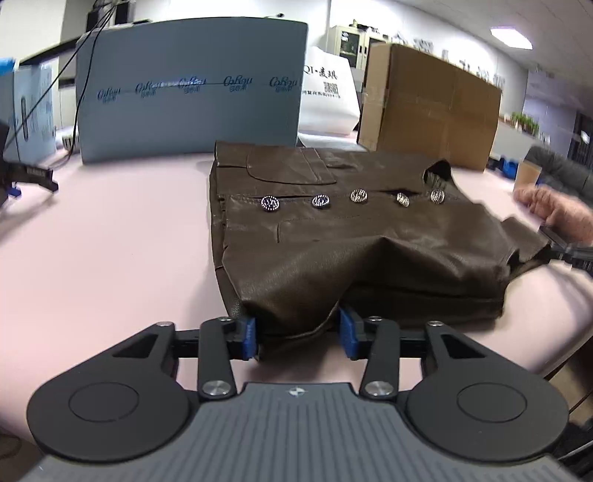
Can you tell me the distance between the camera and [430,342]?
0.080 meters

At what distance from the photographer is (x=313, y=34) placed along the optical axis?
3.363m

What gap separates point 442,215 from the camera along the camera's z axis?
0.302 m

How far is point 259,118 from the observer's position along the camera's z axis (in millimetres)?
501

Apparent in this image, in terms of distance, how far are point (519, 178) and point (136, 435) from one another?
32.97 inches

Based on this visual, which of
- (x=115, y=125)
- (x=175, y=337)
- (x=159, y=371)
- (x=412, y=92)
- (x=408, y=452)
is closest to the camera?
(x=408, y=452)

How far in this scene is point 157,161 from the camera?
1.499 feet

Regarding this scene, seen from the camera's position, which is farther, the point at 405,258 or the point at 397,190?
the point at 397,190

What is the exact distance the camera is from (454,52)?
3614 millimetres

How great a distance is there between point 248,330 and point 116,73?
556 mm

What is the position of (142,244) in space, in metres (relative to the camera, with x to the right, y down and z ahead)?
(-0.150, 0.003, 0.237)

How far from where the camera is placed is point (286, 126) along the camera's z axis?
1.718 ft

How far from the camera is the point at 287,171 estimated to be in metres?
0.389

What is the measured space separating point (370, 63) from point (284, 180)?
463 mm

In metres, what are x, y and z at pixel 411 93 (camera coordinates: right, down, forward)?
(0.262, -0.342, 0.535)

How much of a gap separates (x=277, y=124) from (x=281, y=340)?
47.7cm

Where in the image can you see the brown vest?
(370, 237)

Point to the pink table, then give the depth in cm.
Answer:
(111, 259), 21.3 cm
